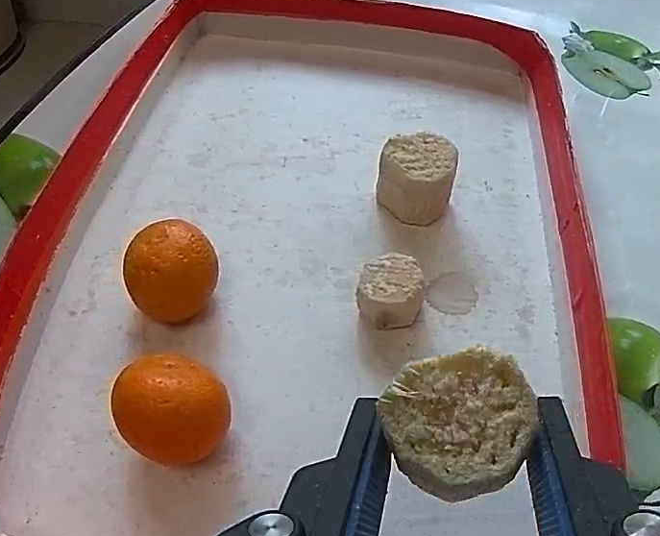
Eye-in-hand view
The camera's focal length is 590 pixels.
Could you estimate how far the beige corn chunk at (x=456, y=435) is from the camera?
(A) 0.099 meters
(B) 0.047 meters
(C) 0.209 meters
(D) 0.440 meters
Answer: A
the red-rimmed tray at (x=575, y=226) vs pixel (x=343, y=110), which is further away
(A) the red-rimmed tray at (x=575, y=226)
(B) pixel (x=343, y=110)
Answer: B
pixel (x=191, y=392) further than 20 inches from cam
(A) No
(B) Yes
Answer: A
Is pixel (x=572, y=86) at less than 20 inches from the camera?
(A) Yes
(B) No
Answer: A
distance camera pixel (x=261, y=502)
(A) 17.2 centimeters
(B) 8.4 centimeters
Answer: A
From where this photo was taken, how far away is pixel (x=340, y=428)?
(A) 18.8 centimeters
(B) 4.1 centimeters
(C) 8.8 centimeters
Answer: A
